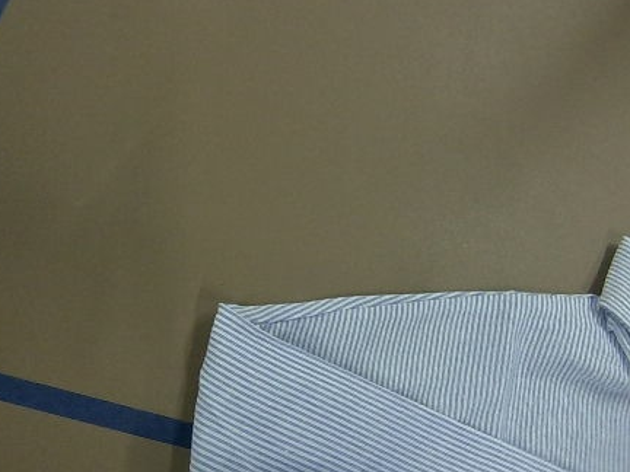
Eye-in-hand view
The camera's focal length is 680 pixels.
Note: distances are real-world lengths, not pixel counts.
Prompt: Say how far the spot at <582, 18> is from the spot at <362, 376>.
Response: 243 mm

Prompt: Which object, the spot at <336, 463> or the spot at <594, 255>, has more distance to the camera?
Response: The spot at <594, 255>

Prompt: Figure out whether the spot at <582, 18> or the spot at <21, 70> is nearer the camera.
Response: The spot at <21, 70>

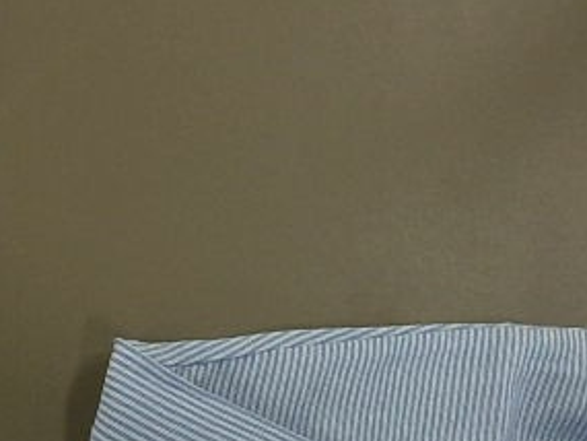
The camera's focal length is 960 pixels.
Prompt: Say how far the spot at <567, 316> is from the spot at <194, 118>.
Response: 151 mm

Prompt: Which object, the spot at <155, 15> or the spot at <3, 328>, has more distance to the camera?
Response: The spot at <155, 15>

Prompt: Figure out whether the spot at <567, 316> or the spot at <91, 347> is nearer the camera.
Response: The spot at <91, 347>

